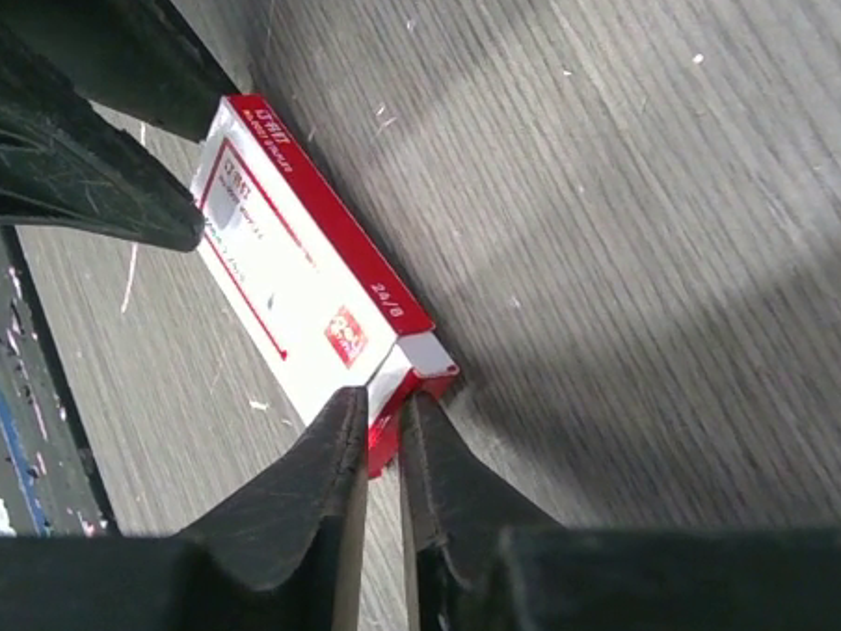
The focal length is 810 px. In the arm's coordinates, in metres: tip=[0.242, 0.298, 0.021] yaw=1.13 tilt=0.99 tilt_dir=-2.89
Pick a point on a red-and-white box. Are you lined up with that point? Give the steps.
Red-and-white box: pixel (337, 324)
Where the gripper would land if lowered vertically: (379, 405)
Error right in the image ≈ -0.011 m
Error up in the image ≈ 0.014 m
Image right, in the arm's axes = (cos(yaw), sin(yaw)) = (cos(1.13), sin(1.13)) = (0.427, 0.904)
Image up, in the arm's axes = (-sin(yaw), cos(yaw)) = (-0.904, 0.427)
Move = error right × image right + error up × image up = -0.011 × (0.427, 0.904) + 0.014 × (-0.904, 0.427) = (-0.017, -0.004) m
New position = tip + move = (0.242, 0.298) + (-0.017, -0.004) = (0.225, 0.294) m
Distance to move = √((-0.017)² + (-0.004)²) = 0.017 m
Lined up (within 0.02 m)? 0.017 < 0.02, so yes
